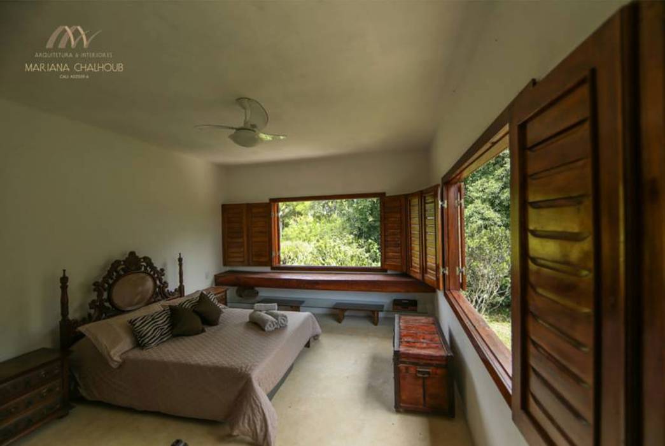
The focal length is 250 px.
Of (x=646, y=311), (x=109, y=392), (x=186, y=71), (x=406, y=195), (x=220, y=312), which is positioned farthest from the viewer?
(x=406, y=195)

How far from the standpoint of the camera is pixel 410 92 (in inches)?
82.0

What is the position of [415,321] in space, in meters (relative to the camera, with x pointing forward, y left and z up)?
(2.72, -0.91, -1.08)

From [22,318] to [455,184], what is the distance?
400cm

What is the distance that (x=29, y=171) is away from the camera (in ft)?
6.99

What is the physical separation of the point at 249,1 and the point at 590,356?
5.85 feet

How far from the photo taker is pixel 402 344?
2225 mm

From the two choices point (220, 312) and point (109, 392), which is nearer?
point (109, 392)

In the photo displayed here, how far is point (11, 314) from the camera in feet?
6.57

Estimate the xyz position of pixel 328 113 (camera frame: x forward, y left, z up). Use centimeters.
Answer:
(246, 4, 108)

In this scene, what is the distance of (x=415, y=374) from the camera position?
202 cm

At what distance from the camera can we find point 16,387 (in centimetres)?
177

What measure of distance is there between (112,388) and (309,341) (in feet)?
6.24

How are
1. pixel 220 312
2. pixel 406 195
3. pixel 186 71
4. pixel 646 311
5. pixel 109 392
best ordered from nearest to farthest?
pixel 646 311 → pixel 186 71 → pixel 109 392 → pixel 220 312 → pixel 406 195

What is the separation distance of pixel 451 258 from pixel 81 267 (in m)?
3.69

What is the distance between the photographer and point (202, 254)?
4.11 m

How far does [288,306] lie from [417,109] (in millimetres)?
3515

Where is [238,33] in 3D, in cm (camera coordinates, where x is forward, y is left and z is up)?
(139, 52, 106)

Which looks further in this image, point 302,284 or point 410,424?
point 302,284

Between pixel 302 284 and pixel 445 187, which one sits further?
pixel 302 284

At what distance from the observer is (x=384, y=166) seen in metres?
4.08

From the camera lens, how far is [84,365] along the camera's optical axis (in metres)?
2.18

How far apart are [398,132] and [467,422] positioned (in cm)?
289
